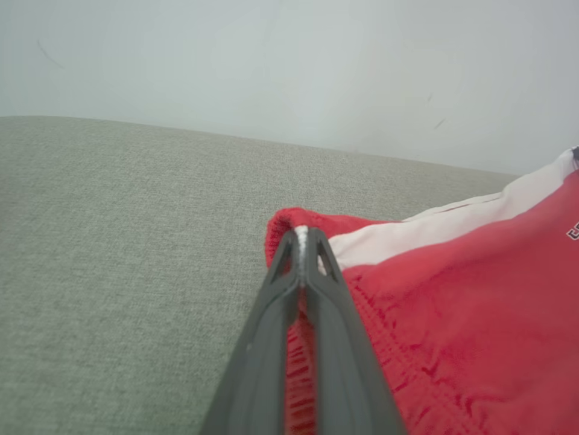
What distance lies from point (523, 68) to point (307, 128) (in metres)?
0.334

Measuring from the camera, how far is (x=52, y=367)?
4.40 inches

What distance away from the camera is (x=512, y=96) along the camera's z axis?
1.452ft

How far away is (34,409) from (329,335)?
11.5 centimetres

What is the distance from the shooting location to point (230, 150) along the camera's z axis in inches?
11.22

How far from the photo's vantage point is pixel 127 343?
0.122 metres

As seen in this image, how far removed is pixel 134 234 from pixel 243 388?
14.4 centimetres

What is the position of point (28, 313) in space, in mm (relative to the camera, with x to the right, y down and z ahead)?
(-117, 43, 128)

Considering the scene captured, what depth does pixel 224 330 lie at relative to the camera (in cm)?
13.2

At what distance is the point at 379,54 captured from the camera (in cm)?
41.7

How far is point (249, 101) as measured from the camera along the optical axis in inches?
17.93

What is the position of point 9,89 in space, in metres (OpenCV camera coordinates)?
(-0.425, -0.195, 0.442)

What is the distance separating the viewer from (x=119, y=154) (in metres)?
0.251

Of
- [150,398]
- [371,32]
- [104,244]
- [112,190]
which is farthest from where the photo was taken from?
[371,32]

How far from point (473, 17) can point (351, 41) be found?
0.167 meters

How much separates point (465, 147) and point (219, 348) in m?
0.525

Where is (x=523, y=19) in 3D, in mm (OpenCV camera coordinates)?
(321, -274, 385)

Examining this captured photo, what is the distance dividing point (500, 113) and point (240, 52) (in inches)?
16.35

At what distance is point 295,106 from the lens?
45.9cm

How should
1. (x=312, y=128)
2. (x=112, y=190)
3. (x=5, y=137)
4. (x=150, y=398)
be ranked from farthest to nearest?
(x=312, y=128) → (x=5, y=137) → (x=112, y=190) → (x=150, y=398)

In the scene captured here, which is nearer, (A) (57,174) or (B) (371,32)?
(A) (57,174)

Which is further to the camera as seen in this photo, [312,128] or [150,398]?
[312,128]

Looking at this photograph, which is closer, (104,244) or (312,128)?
(104,244)
